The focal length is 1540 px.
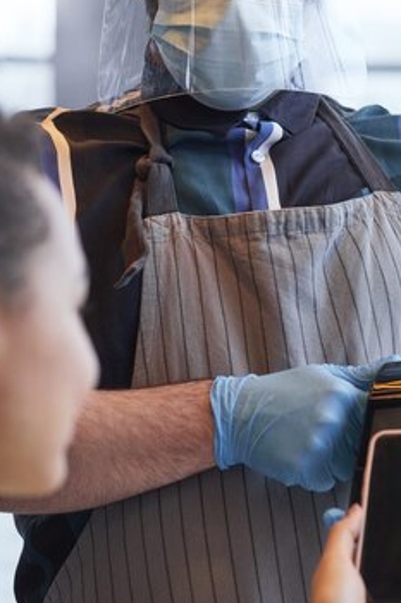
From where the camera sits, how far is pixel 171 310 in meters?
1.51

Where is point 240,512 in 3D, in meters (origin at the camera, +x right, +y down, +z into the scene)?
(0.04, 0.20, 1.47)

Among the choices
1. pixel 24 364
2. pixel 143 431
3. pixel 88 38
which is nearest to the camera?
pixel 24 364

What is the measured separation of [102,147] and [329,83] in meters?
0.26

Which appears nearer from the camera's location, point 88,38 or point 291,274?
point 291,274

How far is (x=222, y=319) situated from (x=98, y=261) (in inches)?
5.5

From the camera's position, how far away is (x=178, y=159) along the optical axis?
5.29ft

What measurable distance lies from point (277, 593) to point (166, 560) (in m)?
0.11

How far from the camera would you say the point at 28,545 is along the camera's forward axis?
61.9 inches

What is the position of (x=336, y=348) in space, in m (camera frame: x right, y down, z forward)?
(0.14, 0.05, 1.54)

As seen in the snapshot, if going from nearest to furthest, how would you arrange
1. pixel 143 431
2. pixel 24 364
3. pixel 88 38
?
1. pixel 24 364
2. pixel 143 431
3. pixel 88 38

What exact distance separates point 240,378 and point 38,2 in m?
3.46

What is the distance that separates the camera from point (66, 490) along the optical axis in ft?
4.75

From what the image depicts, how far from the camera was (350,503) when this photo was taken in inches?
51.9

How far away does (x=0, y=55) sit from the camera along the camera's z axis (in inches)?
186

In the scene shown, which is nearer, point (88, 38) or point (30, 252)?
point (30, 252)

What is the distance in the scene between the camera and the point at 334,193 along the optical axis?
62.8 inches

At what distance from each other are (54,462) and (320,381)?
48cm

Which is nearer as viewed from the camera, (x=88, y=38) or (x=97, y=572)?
(x=97, y=572)

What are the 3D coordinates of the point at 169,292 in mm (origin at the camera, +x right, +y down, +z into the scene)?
(-30, -9, 1515)

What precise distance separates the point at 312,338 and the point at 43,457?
2.02 feet

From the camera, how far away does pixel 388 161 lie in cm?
163

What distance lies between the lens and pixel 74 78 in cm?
470
